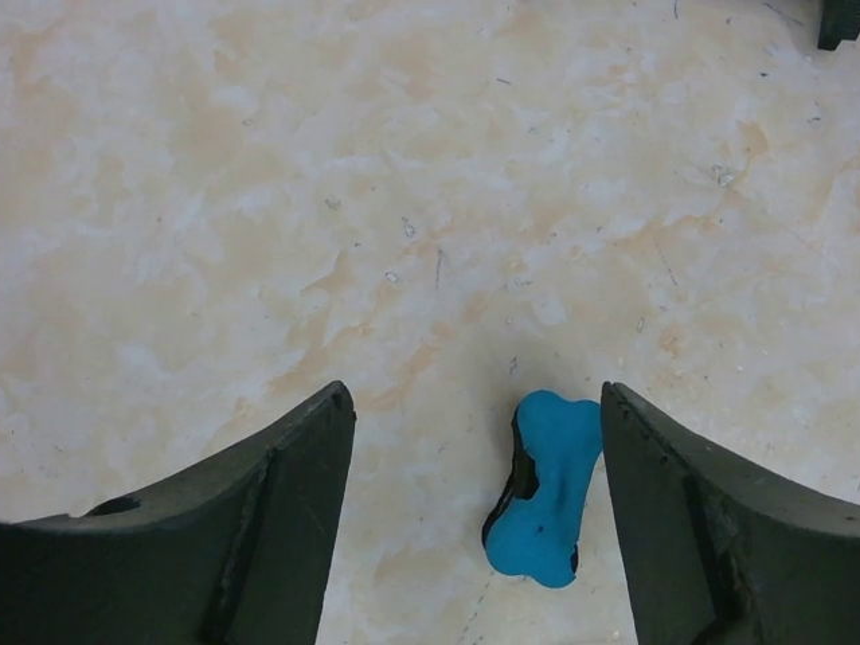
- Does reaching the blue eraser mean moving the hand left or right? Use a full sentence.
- With the gripper as reference, the blue eraser sits to the right.
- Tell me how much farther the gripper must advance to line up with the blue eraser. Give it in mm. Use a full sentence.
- In the pointing direction, the distance still to close between the jaws and the blue eraser is 15 millimetres.
